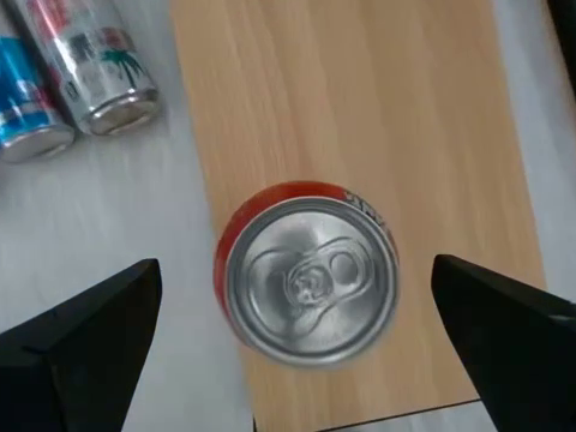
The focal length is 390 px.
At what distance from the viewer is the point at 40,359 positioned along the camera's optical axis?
5.7 cm

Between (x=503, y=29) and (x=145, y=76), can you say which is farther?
(x=503, y=29)

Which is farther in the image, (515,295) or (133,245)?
(133,245)

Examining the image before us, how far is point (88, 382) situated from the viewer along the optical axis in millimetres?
71

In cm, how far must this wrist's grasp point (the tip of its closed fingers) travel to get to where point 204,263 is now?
18.5

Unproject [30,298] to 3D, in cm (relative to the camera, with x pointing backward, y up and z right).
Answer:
(-27.7, -6.2, -19.5)

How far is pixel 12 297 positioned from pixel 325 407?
24.1cm

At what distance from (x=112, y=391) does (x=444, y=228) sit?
8.00 inches

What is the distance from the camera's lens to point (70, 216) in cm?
27.9

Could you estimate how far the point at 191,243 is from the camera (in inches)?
11.11

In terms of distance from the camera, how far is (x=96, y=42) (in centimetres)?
22.0

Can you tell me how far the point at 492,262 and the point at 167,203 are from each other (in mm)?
219

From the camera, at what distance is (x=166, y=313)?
0.923 ft

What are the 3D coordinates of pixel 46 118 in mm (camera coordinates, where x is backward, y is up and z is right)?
(-237, 63, -156)

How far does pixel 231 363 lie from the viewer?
282 millimetres

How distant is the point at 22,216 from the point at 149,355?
0.470 feet

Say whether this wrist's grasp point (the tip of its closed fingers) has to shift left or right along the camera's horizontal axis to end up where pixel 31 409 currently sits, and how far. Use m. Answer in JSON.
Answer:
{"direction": "left", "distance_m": 0.041}

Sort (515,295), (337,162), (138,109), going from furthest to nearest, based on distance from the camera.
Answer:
(138,109) → (337,162) → (515,295)

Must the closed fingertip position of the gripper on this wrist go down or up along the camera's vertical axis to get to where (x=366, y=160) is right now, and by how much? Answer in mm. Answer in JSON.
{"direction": "up", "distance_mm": 49}

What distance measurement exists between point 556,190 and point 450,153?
0.116m

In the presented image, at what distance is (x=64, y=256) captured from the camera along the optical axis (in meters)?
0.279

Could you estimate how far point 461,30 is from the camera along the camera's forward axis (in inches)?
9.19

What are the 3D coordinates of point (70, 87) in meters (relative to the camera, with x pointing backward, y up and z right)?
(-0.227, 0.080, -0.134)

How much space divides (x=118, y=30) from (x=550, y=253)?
0.331m

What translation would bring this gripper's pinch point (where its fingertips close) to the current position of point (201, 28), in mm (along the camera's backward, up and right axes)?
(-94, 119, -48)

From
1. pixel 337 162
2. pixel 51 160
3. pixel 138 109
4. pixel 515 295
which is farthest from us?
pixel 51 160

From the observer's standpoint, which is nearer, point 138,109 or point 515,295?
point 515,295
